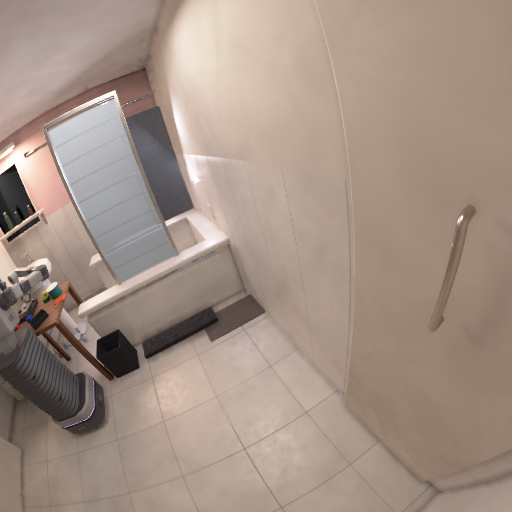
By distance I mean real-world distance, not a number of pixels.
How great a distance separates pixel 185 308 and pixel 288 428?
1.40m

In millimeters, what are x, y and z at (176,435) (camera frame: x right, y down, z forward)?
(-542, 1224, 1318)

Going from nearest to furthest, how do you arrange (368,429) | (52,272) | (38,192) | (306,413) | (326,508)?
(326,508), (368,429), (306,413), (38,192), (52,272)

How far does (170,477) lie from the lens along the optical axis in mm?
1052

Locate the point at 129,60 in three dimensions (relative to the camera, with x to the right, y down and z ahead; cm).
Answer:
(-131.5, -203.3, 176.4)

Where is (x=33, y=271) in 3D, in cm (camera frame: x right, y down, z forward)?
(-163.3, 11.4, 129.6)

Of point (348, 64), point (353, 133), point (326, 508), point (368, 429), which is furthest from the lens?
point (368, 429)

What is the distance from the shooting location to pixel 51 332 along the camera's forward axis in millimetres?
2307

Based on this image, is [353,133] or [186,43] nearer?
[353,133]

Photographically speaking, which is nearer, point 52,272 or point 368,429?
point 368,429

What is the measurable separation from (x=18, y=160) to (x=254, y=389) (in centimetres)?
360.0

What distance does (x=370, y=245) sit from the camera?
59.6 centimetres

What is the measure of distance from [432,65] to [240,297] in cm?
230.0

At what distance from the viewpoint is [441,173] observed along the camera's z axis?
0.33 m

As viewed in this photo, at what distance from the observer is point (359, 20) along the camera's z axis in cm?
28.0

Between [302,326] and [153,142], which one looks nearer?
[302,326]

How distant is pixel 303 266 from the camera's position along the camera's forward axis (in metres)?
1.08

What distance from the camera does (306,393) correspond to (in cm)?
142.4

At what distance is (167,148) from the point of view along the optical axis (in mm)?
2274

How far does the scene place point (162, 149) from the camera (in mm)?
2254

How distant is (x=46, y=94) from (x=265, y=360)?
3.20 meters

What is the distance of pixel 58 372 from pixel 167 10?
262.6cm

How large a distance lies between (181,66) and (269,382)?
7.226 ft
